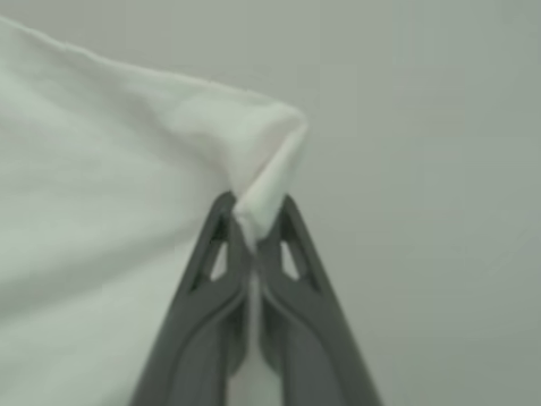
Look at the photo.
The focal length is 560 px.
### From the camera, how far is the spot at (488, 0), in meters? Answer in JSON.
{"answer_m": 0.333}

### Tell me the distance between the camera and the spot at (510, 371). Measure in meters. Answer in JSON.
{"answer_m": 0.358}

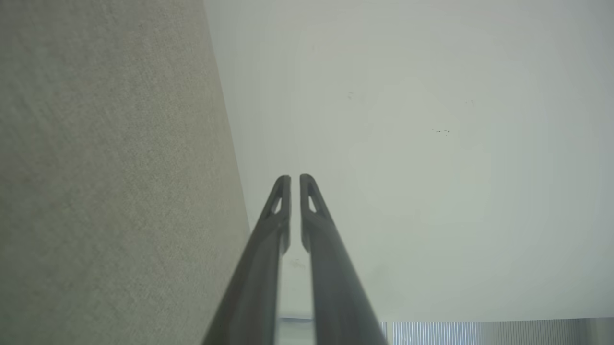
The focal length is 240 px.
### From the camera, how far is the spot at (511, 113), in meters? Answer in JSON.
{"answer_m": 0.545}

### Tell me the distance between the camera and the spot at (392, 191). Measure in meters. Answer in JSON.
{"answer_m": 0.714}

